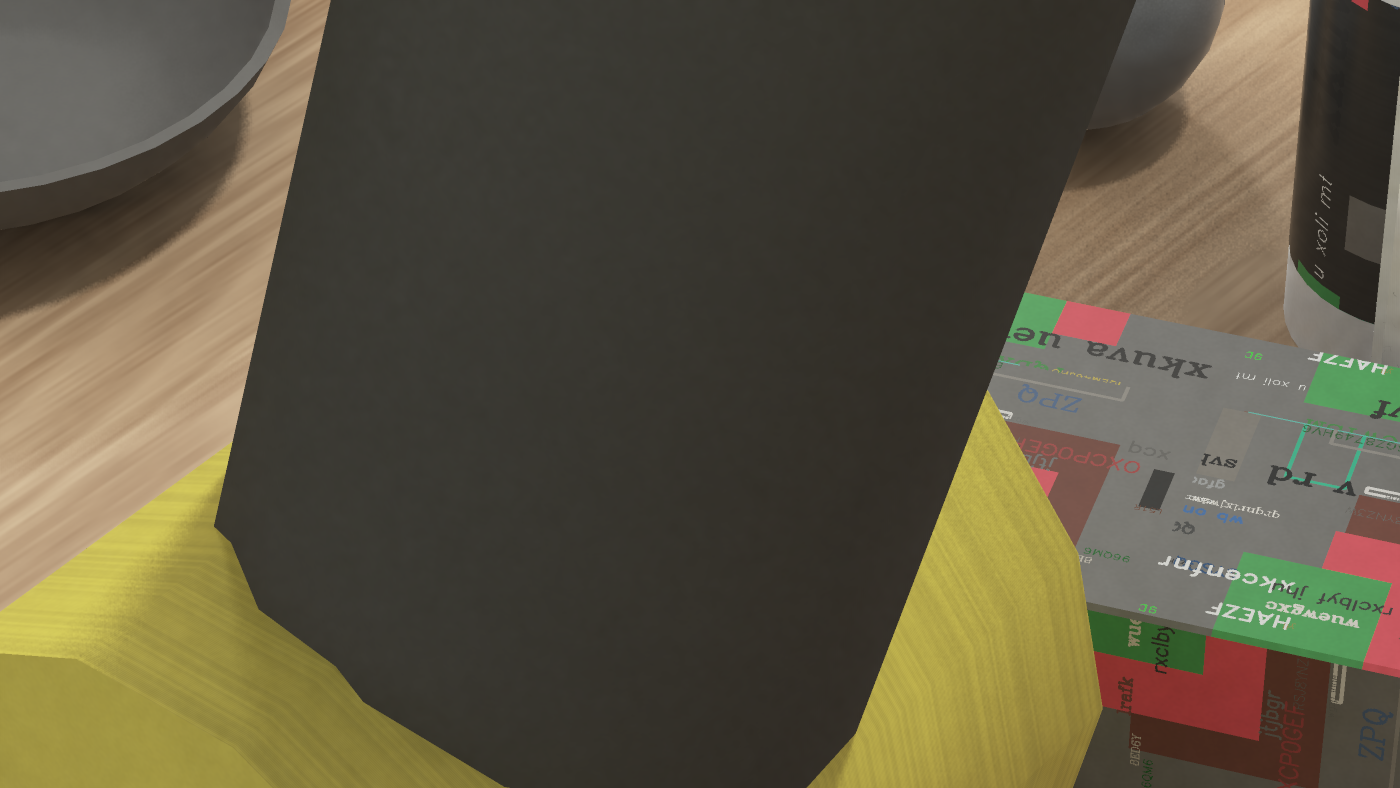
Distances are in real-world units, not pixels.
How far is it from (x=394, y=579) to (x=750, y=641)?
41 millimetres

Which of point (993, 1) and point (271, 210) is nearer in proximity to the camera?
point (993, 1)

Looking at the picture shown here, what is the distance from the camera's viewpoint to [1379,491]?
0.785m

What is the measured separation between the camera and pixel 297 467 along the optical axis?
58.4 cm

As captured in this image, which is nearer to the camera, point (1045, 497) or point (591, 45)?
point (591, 45)

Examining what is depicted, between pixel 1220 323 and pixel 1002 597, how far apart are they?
0.287 m

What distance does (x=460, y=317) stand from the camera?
1.792ft

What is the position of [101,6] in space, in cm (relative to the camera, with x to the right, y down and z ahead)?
(-11.6, -7.5, 99.5)

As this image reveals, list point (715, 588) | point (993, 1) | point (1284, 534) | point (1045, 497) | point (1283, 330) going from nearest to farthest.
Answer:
point (993, 1) < point (715, 588) < point (1045, 497) < point (1284, 534) < point (1283, 330)

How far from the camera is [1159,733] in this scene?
2.539ft

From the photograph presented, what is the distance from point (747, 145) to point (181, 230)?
44.4 centimetres

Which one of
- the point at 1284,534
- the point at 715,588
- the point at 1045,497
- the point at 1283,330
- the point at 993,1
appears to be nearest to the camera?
the point at 993,1

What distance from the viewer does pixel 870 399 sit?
21.82 inches

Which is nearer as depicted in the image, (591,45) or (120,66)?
(591,45)

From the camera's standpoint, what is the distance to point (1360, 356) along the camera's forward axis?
908mm

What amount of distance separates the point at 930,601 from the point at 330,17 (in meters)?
0.128

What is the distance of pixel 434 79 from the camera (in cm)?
53.2

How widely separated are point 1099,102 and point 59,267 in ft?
0.636

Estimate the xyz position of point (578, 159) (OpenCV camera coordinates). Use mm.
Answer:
(-12, -24, 524)

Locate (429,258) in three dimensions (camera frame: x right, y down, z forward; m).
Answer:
(-0.029, -0.014, 0.546)

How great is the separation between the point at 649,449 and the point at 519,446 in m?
0.015

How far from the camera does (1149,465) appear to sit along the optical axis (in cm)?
79.0

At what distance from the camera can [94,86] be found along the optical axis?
97.9 cm
